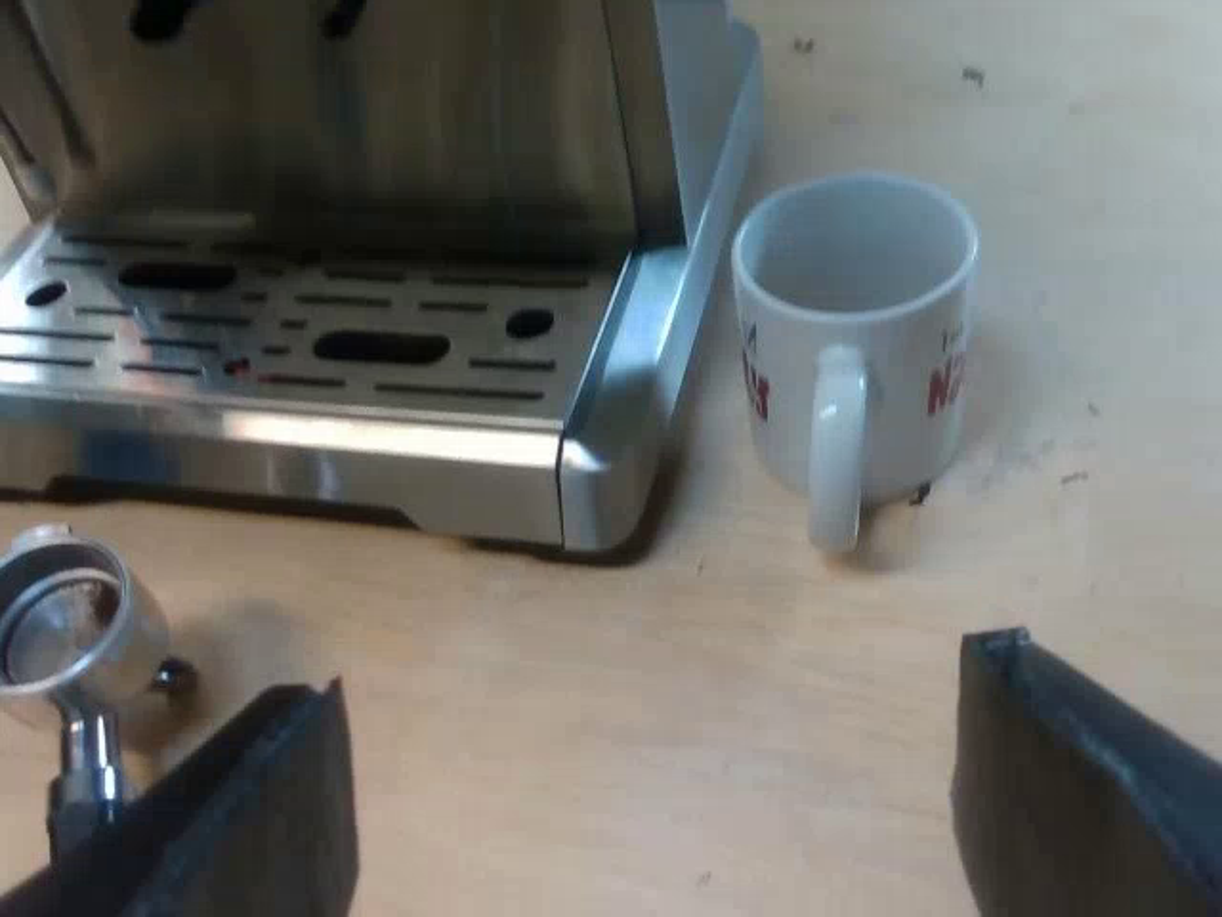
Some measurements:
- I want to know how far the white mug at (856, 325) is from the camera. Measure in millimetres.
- Its depth is about 369 mm.
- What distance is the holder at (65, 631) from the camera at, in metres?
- Close to 0.392 m.
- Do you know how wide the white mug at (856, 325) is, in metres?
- It's about 0.077 m across.
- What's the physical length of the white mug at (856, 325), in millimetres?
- I'd guess 120 mm.
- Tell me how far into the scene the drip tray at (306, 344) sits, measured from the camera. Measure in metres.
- 0.458 m from the camera.
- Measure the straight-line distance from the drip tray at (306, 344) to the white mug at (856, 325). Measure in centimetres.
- roughly 21.7 cm
